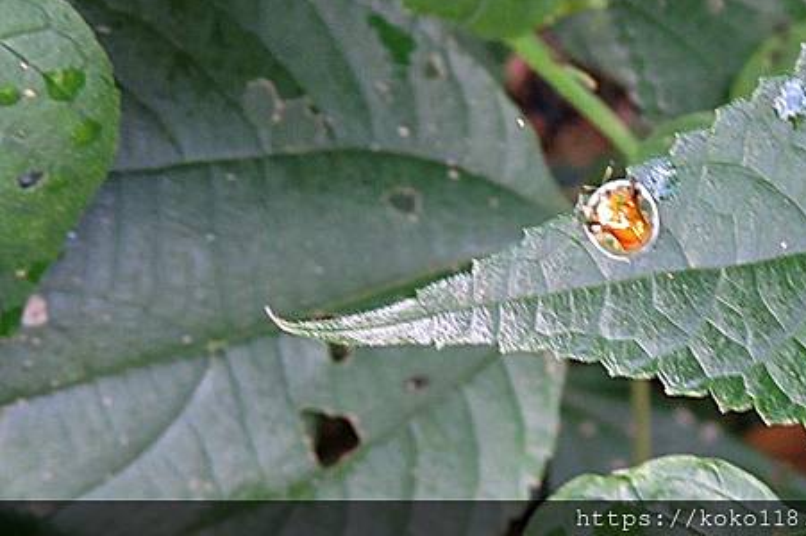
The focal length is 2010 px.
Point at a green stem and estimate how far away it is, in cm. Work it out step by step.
Pixel: (576, 93)
Edges: (513, 38), (637, 152)
Size in pixels = √((637 − 513)² + (152 − 38)²) = 168 px
Physical size ≈ 1.7 cm
Distance from the camera = focal length × physical size ÷ size in pixels = 2010 × 1.7 ÷ 168 = 20.3 cm
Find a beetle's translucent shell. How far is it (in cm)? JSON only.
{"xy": [621, 218], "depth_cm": 15.6}
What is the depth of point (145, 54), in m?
0.189
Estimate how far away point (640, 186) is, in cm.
15.5
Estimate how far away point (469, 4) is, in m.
0.186
